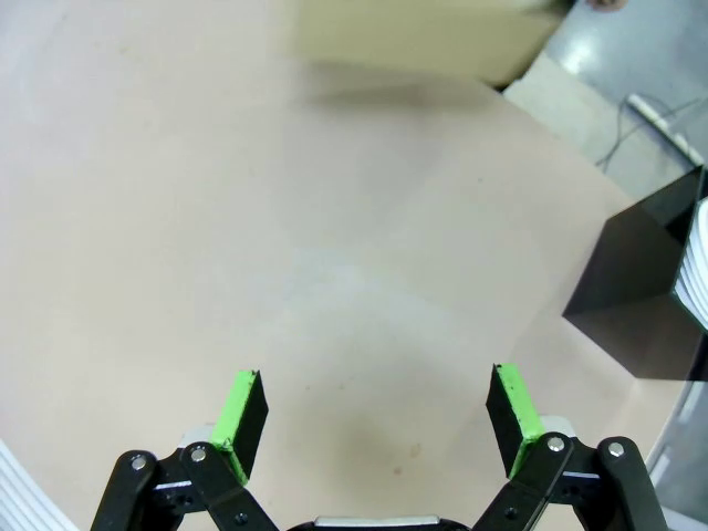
depth from camera for the black box at <642, 293> Answer: That's 219 mm.
i need the depth for point <541, 146> Answer: It's roughly 356 mm from the lens.
Estimate how far from the lens point <428, 358> is. Answer: Estimated at 313 mm.
Would you say point <419, 83> sits under 200 mm away from the camera? Reply YES or NO. Answer: NO.
